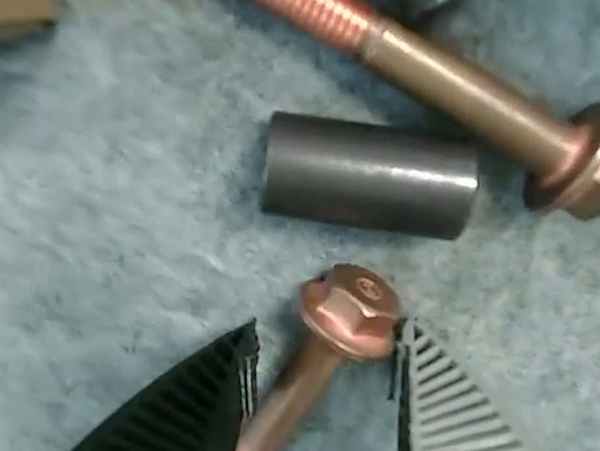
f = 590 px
Input: Is the surface at [4, 313] nearer than 0.3 m to the camera or not? Write 1 for yes and 0 for no.
Output: 1
Input: What's the camera depth reading for the surface at [465, 111], in m?
Output: 0.098 m
Input: Estimate the camera's range to the surface at [261, 420]. (Unit: m)
Output: 0.126 m
Input: What is the Euclidean distance between the surface at [129, 20] and the surface at [4, 313], in m?
Output: 0.068 m
Input: What's the range from the camera to the surface at [129, 20], in m?
Output: 0.105 m
